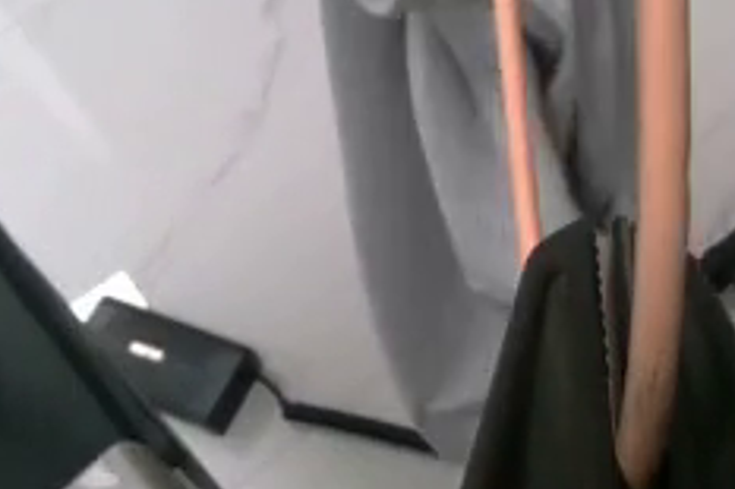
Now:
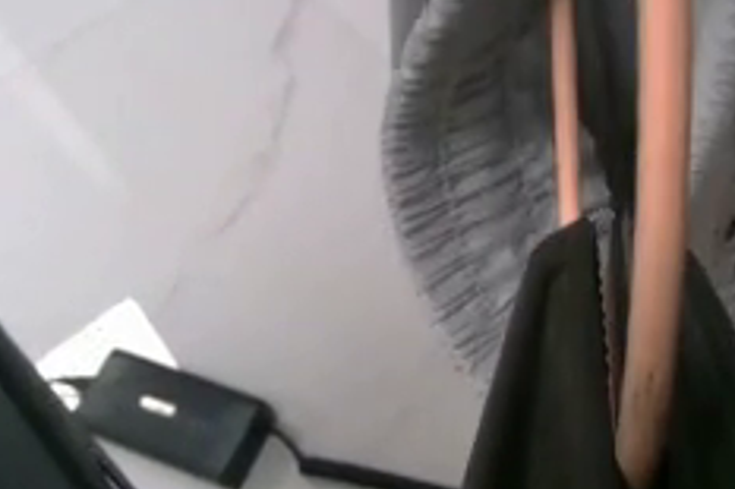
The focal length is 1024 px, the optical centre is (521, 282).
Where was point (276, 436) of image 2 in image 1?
[261, 383]
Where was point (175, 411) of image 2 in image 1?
[162, 357]
